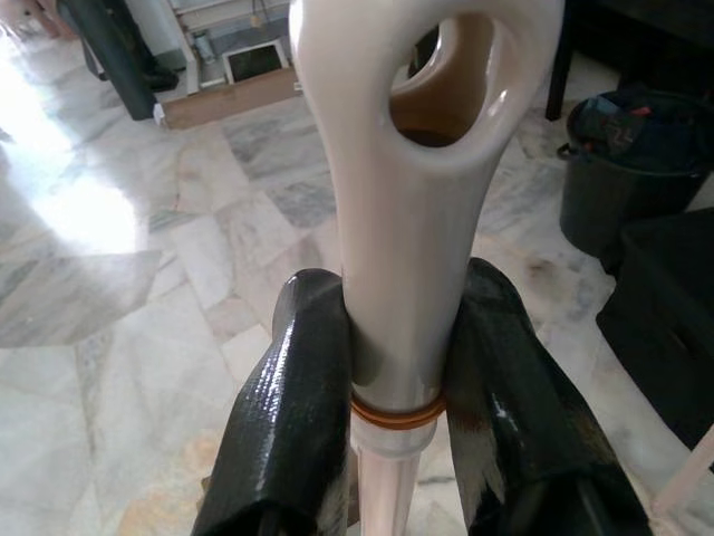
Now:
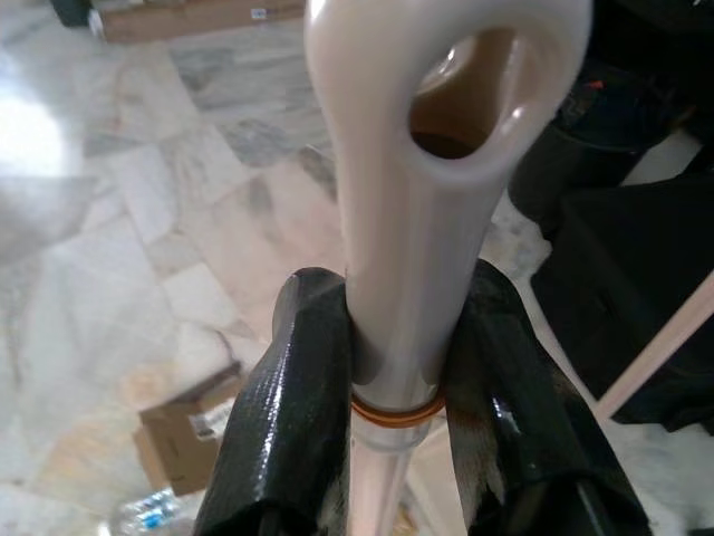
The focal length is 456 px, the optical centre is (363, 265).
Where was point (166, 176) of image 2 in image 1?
[222, 244]
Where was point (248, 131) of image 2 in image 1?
[296, 194]
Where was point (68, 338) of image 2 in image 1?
[137, 406]
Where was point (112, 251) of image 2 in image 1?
[175, 319]
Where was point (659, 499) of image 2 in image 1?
out of view
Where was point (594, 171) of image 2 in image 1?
[652, 199]
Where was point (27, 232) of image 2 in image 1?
[101, 307]
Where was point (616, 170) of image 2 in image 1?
[677, 195]
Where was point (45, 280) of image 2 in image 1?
[116, 351]
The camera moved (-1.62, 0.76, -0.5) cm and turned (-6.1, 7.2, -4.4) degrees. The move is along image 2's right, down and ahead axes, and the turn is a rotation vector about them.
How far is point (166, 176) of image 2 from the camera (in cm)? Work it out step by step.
Match in image 1: (222, 244)
Lens distortion: small
Without the rotation = (222, 244) rotated by (6.1, -7.2, 4.4) degrees = (158, 179)
Disparity in x = 158 - 166 = -8 px, too small to triangulate
Estimated depth ≈ 116.9 cm
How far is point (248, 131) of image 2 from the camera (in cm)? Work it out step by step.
Match in image 1: (296, 194)
Lens distortion: small
Without the rotation = (296, 194) rotated by (6.1, -7.2, 4.4) degrees = (242, 133)
Disparity in x = 242 - 248 = -6 px, too small to triangulate
Estimated depth ≈ 127.1 cm
